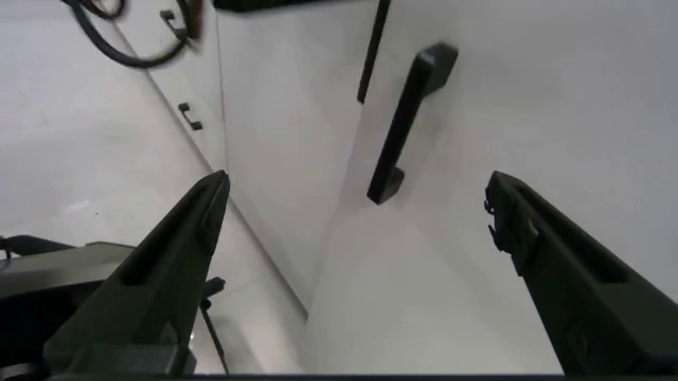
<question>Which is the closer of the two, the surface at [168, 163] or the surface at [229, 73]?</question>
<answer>surface at [229, 73]</answer>
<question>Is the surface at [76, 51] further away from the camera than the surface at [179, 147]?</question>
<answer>yes</answer>
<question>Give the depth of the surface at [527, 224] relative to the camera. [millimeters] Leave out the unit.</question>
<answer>95</answer>
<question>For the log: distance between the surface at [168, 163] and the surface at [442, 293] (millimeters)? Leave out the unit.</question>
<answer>903</answer>
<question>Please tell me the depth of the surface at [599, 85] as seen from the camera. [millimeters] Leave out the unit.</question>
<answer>156</answer>
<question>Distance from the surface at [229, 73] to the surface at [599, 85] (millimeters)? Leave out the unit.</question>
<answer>551</answer>
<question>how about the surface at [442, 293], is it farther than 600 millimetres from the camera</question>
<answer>no</answer>
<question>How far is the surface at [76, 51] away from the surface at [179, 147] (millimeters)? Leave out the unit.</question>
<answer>726</answer>
